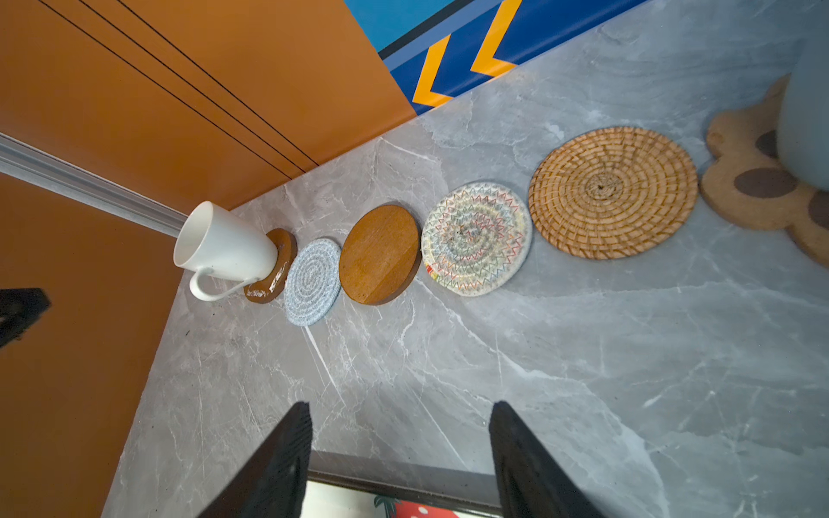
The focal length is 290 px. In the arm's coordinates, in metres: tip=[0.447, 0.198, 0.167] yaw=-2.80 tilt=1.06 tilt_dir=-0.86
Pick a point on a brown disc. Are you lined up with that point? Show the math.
Brown disc: pixel (614, 186)
Going straight down, the gripper lands at: (517, 412)
Gap right in the image ≈ 0.100 m
Gap up in the image ≈ 0.144 m
Image right, in the arm's axes = (cos(yaw), sin(yaw)) = (cos(-2.80), sin(-2.80)) = (-0.942, -0.335)
Image up, in the arm's axes = (-sin(yaw), cos(yaw)) = (0.335, -0.942)
Move = gap right × image right + gap up × image up = 0.100 × (-0.942, -0.335) + 0.144 × (0.335, -0.942) = (-0.046, -0.169) m
Target = tip + move = (0.447, 0.198) + (-0.046, -0.169) = (0.401, 0.029) m
Length of the move = √((-0.046)² + (-0.169)²) = 0.175 m
Lined up (within 0.02 m)? 0.175 ≥ 0.02, so no
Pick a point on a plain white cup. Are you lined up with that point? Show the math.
Plain white cup: pixel (223, 249)
Going straight down, the gripper lands at: (517, 412)
Gap right in the image ≈ -0.292 m
Gap up in the image ≈ 0.167 m
Image right, in the arm's axes = (cos(yaw), sin(yaw)) = (cos(-2.80), sin(-2.80)) = (-0.942, -0.335)
Image up, in the arm's axes = (-sin(yaw), cos(yaw)) = (0.335, -0.942)
Move = gap right × image right + gap up × image up = -0.292 × (-0.942, -0.335) + 0.167 × (0.335, -0.942) = (0.331, -0.059) m
Target = tip + move = (0.447, 0.198) + (0.331, -0.059) = (0.778, 0.139) m
Length of the move = √(0.331² + (-0.059)²) = 0.336 m
Lined up (within 0.02 m)? 0.336 ≥ 0.02, so no
